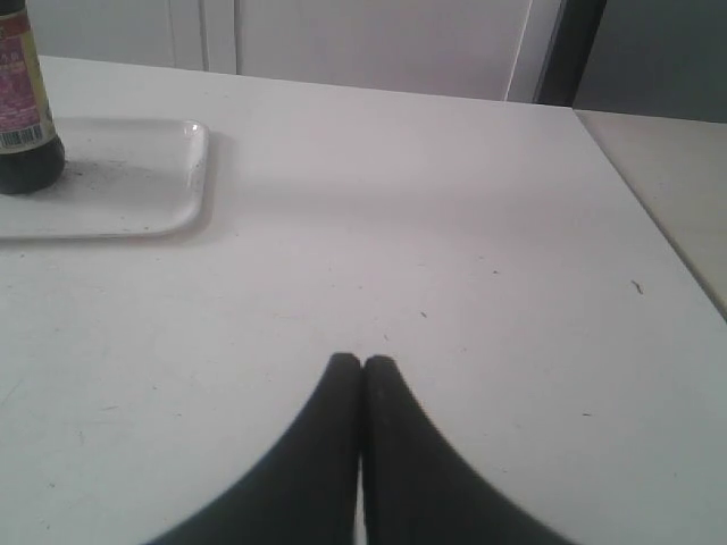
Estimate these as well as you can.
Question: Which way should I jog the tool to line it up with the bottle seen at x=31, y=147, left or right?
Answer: left

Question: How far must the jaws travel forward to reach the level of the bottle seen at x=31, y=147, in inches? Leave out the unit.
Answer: 12.5

